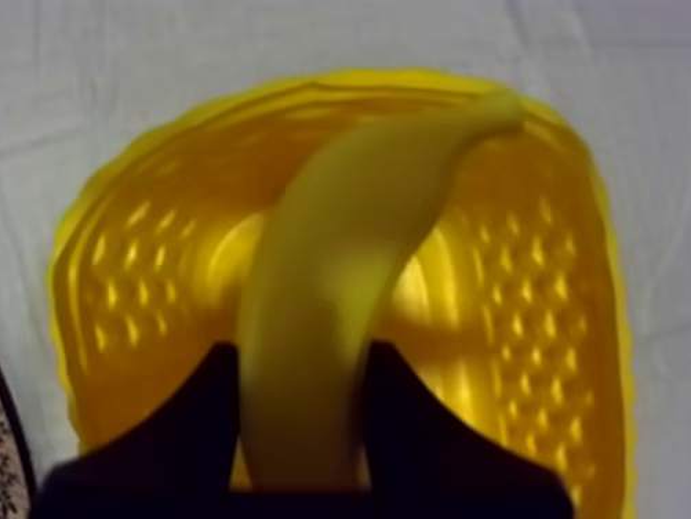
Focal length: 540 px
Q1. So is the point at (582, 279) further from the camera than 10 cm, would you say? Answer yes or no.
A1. Yes.

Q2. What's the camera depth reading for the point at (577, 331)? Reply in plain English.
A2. Estimated at 18.7 cm.

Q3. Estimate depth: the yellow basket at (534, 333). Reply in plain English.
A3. Roughly 21.6 cm.

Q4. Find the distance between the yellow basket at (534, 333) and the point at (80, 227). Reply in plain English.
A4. It comes to 17.9 cm.

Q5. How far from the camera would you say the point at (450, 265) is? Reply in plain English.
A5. The depth is 26.1 cm.

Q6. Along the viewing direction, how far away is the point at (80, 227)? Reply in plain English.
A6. The camera is 15.3 cm from the point at (80, 227).

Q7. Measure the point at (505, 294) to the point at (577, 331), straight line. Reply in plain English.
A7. That's roughly 5.1 cm.

